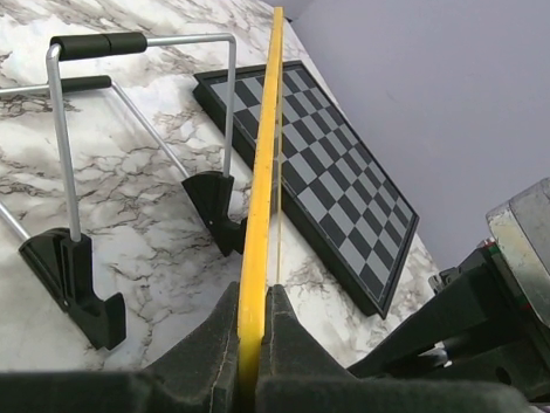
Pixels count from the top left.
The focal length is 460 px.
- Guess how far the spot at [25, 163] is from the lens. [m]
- The depth is 0.287 m.
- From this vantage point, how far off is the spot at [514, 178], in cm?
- 71.4 cm.
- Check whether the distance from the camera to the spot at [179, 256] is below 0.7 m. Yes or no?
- yes
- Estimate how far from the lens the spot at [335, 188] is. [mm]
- The depth is 559 mm.
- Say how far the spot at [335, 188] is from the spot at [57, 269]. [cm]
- ~37.6 cm
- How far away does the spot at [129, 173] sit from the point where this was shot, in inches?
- That's 13.7 in.
